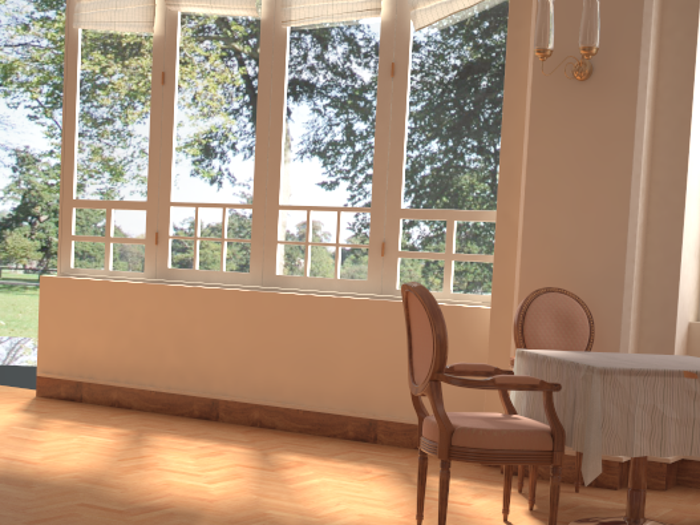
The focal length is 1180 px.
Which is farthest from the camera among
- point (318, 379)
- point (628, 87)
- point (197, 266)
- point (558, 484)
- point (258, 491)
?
point (197, 266)

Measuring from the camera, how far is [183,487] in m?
4.99

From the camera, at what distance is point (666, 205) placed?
547cm

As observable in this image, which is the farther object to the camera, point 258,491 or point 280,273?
point 280,273

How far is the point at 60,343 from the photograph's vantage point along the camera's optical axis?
7805mm

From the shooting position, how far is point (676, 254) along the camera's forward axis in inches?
214

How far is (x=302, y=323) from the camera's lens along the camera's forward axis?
22.3 feet

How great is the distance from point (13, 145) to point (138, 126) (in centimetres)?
635

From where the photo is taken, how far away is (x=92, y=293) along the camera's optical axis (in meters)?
7.66

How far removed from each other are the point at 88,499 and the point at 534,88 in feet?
9.19

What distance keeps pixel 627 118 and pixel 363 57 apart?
190 cm

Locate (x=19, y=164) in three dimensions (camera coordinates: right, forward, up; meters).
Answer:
(-3.69, 13.58, 1.08)

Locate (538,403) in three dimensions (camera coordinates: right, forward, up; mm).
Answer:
(723, 4461, -539)

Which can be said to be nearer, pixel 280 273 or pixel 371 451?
pixel 371 451

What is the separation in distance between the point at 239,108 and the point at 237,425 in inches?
75.4

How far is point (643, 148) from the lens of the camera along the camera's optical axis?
542cm

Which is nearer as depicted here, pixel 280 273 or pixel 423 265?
pixel 423 265

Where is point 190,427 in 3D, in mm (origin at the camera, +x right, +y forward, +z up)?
(-918, 6803, -951)

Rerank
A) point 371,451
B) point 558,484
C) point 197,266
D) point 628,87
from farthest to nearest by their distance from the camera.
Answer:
point 197,266
point 371,451
point 628,87
point 558,484

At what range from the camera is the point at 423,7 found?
6562 millimetres

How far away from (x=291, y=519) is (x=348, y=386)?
219 cm

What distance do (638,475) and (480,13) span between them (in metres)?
2.97

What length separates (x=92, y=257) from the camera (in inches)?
310
